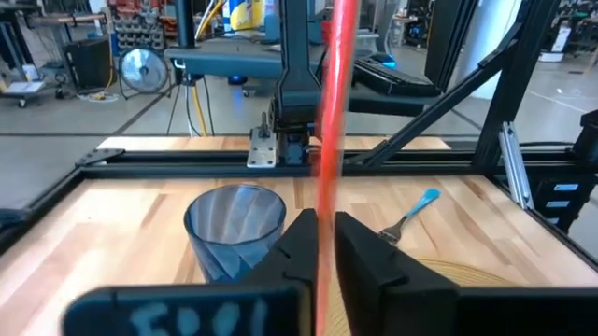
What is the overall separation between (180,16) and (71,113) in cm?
319.6

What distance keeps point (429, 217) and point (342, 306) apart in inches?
8.49

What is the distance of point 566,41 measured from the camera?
4451mm

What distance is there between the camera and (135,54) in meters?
3.408

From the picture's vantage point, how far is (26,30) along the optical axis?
11.838ft

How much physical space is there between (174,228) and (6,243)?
19.6cm

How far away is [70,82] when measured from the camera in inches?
144.17

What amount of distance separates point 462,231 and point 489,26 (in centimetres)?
371.7

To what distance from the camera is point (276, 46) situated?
92.7 cm

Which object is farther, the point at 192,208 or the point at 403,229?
the point at 403,229

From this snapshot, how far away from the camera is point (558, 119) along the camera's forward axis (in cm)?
289.9

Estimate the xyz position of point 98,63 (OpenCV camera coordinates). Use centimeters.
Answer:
(-244.0, -128.7, 359.7)

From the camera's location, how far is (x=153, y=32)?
12.961 ft

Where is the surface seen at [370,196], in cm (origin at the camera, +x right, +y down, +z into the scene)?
(11.3, 4.2, 49.8)

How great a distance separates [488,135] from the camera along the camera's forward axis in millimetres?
535

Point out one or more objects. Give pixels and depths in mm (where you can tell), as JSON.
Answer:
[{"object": "red handle", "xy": [326, 202]}, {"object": "clear bluish glass", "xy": [234, 222]}, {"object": "thin red-handled utensil", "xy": [334, 111], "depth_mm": 91}]

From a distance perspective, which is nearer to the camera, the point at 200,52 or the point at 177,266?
the point at 177,266

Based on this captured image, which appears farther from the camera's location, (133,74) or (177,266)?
(133,74)
